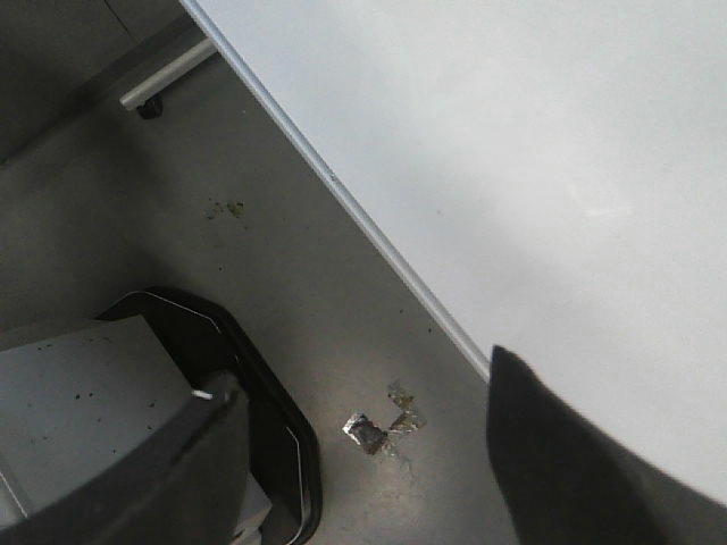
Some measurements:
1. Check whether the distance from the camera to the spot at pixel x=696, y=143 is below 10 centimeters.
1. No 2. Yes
1
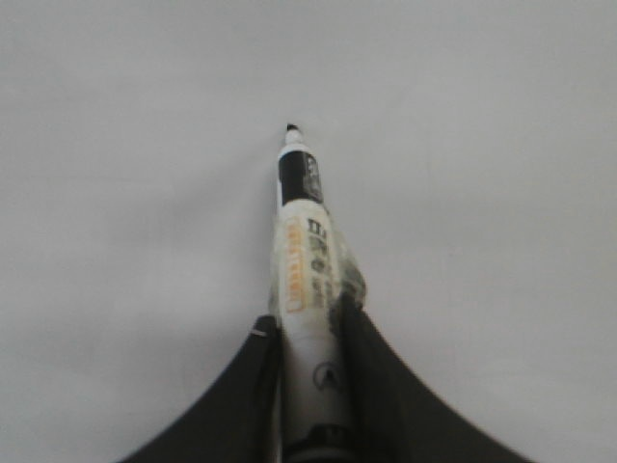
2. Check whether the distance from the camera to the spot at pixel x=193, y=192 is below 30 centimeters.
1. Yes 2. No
1
